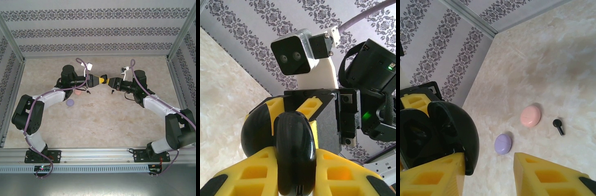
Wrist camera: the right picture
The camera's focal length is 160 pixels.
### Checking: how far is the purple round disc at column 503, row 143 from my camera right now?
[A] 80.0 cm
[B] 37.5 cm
[B]

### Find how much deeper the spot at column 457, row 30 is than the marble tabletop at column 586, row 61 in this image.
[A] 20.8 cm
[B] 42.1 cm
[B]

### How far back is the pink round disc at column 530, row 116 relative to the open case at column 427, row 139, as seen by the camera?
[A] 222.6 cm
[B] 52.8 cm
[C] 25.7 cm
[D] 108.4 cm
[C]

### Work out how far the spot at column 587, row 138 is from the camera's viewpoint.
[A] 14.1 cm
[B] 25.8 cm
[B]

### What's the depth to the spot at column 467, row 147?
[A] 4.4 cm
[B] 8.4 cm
[B]

